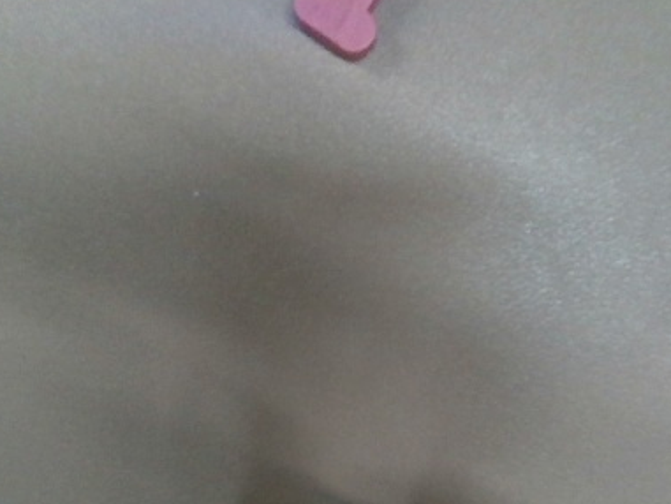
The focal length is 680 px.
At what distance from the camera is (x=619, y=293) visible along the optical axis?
141 millimetres

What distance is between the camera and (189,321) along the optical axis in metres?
0.147

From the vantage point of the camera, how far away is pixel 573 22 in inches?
5.42

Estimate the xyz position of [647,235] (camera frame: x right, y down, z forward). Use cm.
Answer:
(6.5, -0.4, 13.9)

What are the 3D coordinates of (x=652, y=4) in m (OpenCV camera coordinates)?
(0.063, -0.049, 0.136)

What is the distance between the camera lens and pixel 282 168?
0.143 metres

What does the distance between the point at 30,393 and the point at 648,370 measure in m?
0.135

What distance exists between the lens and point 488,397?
0.144m

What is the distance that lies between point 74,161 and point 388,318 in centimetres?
7.3

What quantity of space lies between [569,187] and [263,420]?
8.2cm

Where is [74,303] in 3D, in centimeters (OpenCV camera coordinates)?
(-5.5, 1.1, 14.8)

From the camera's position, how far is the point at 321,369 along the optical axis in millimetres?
146

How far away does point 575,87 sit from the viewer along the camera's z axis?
138 mm

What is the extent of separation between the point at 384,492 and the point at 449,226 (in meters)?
0.060

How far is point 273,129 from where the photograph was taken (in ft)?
0.469

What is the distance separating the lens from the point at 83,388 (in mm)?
149

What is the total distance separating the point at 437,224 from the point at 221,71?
0.054 meters
